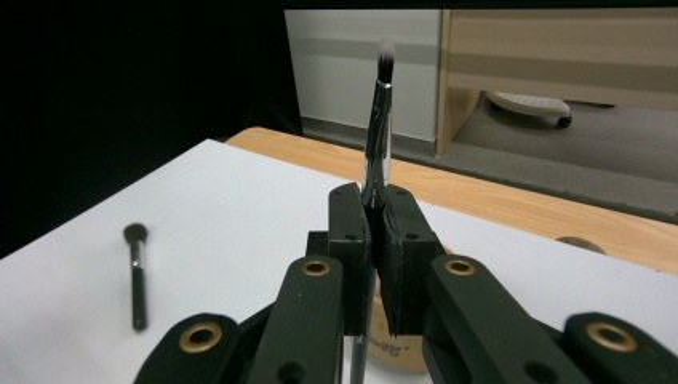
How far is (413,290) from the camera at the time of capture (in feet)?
0.265

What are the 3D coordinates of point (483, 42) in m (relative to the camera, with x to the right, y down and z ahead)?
(0.522, -0.537, 1.231)

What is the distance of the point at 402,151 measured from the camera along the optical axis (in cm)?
162.5

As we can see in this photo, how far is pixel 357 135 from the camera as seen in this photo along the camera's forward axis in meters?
1.714

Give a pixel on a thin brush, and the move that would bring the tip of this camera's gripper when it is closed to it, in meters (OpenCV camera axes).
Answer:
(378, 136), offset (0.002, -0.023, -0.019)

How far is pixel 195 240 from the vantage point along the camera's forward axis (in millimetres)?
393

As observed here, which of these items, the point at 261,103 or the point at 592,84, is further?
the point at 261,103

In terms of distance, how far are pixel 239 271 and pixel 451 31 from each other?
1243 mm

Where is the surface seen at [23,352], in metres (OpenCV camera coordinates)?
(-0.274, 0.140, 0.302)

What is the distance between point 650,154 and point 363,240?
185.3cm

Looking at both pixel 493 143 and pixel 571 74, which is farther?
pixel 493 143

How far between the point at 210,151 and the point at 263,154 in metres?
0.085

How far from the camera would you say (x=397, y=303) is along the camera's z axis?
0.269 ft

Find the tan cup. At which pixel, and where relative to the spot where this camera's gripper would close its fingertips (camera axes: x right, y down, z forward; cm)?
(400,356), offset (3.4, 10.2, 12.2)

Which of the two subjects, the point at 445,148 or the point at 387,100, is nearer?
the point at 387,100

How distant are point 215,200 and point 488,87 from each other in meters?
1.209

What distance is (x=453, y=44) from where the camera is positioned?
128.4 cm

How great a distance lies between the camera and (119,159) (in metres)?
1.178

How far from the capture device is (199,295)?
33.1 centimetres
